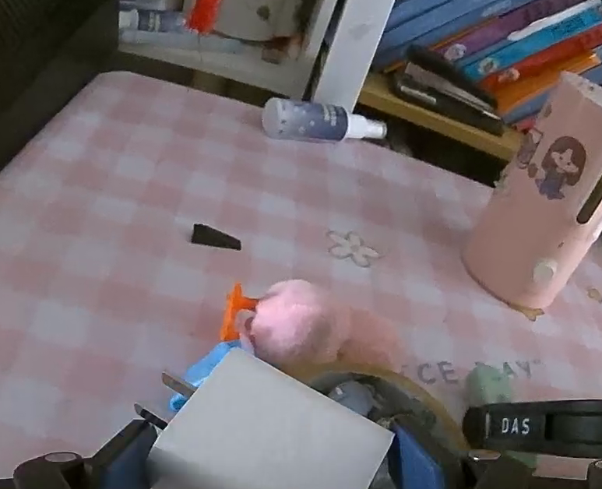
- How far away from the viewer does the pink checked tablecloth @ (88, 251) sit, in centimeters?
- 31.4 cm
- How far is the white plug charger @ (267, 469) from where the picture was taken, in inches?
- 4.7 in
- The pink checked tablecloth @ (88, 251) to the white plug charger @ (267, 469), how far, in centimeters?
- 22.9 cm
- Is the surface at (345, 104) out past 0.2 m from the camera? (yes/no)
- yes
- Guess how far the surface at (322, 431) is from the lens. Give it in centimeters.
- 12.8 cm
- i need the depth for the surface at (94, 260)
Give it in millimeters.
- 311 mm
